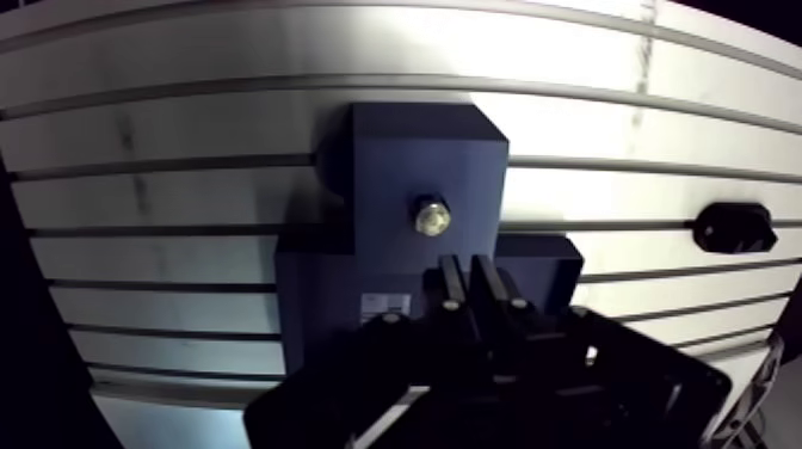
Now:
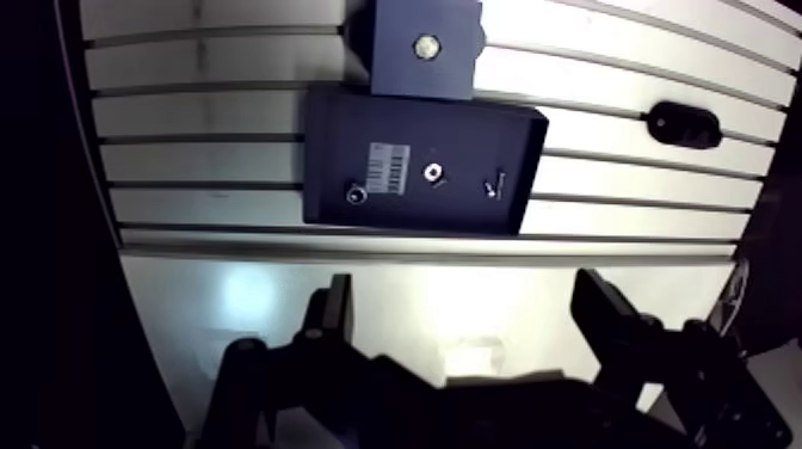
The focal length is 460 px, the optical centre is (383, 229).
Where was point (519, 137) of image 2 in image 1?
[545, 272]
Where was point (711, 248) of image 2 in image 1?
[747, 338]
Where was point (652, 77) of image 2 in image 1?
[701, 177]
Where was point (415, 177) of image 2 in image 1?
hidden
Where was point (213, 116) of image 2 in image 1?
[167, 264]
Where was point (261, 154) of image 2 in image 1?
[231, 305]
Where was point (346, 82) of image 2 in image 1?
[325, 225]
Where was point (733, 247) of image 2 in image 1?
[769, 331]
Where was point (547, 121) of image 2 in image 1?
[580, 260]
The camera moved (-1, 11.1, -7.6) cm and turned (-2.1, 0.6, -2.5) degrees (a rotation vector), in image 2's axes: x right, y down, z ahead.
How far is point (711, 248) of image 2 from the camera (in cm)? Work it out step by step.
Match in image 1: (747, 338)
Lens distortion: too large to triangulate
Depth ≈ 50.8 cm
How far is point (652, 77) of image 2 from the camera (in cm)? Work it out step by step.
Match in image 1: (701, 177)
Lens distortion: too large to triangulate
Depth ≈ 38.3 cm
